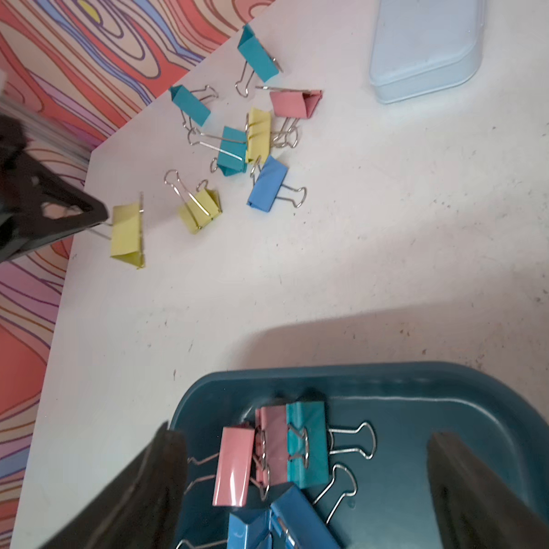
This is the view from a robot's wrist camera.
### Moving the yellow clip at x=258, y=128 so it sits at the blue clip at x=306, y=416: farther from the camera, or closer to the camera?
Closer

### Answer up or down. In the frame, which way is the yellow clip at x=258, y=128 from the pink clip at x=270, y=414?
Up

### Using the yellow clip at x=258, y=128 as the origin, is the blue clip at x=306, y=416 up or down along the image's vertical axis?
Down

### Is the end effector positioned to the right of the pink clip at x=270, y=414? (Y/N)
Y

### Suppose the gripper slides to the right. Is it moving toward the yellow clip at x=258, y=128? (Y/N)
N

